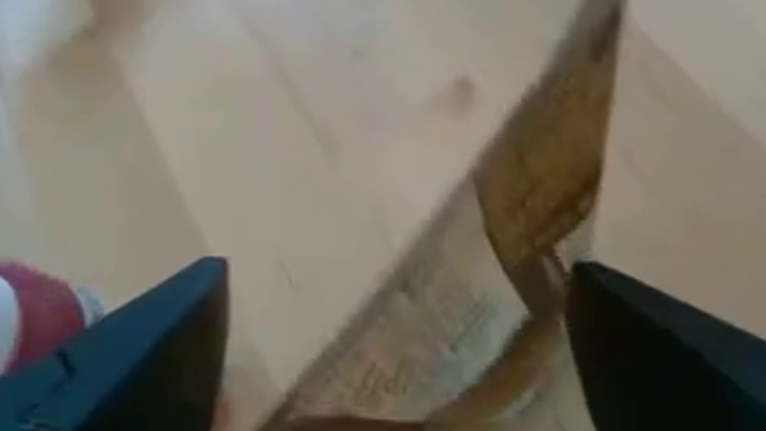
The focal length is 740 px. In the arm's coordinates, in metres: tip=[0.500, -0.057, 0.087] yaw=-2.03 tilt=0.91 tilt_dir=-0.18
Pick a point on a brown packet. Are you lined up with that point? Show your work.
Brown packet: at (440, 359)
Going straight down, the gripper lands at: (410, 309)
Error right in the image ≈ 0.001 m
Error up in the image ≈ -0.004 m
Image right, in the arm's axes = (cos(yaw), sin(yaw)) = (cos(-2.03), sin(-2.03)) = (-0.443, -0.896)
Image up, in the arm's axes = (-sin(yaw), cos(yaw)) = (0.896, -0.443)
Move = error right × image right + error up × image up = 0.001 × (-0.443, -0.896) + (-0.004) × (0.896, -0.443) = (-0.004, 0.001) m
New position = tip + move = (0.500, -0.057) + (-0.004, 0.001) = (0.496, -0.056) m
Distance to move = √((-0.004)² + 0.001²) = 0.004 m
Lined up (within 0.02 m)? 0.004 < 0.02, so yes
